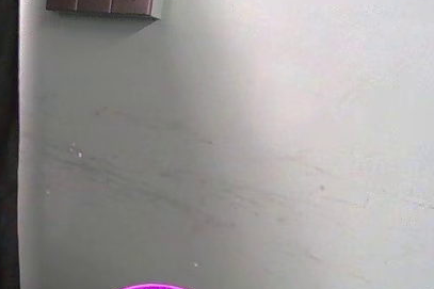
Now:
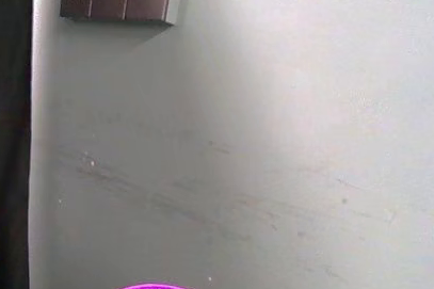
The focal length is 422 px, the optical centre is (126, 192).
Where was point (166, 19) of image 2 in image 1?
[152, 13]
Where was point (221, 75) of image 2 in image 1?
[205, 68]
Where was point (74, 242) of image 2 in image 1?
[62, 232]
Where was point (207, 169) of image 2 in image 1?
[192, 158]
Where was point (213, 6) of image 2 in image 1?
[197, 1]
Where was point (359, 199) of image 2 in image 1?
[336, 186]
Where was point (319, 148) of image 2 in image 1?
[298, 138]
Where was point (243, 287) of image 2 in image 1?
[227, 271]
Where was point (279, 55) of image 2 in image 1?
[260, 49]
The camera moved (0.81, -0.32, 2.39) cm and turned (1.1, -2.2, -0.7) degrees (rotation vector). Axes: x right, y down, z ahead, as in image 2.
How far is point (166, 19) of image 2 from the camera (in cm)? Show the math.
Same point in image 1: (152, 13)
Lens distortion: small
Corrected for the turn = (152, 13) rotated by (-1.1, 2.2, 0.7) degrees = (170, 22)
Shift in x = 170 − 166 = 4 px, too small to triangulate
Depth by eye ≈ 73.3 cm
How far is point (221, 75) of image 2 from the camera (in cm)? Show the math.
Same point in image 1: (205, 68)
Lens distortion: small
Corrected for the turn = (205, 68) rotated by (-1.1, 2.2, 0.7) degrees = (223, 77)
Shift in x = 223 − 221 = 2 px, too small to triangulate
Depth by eye ≈ 71.1 cm
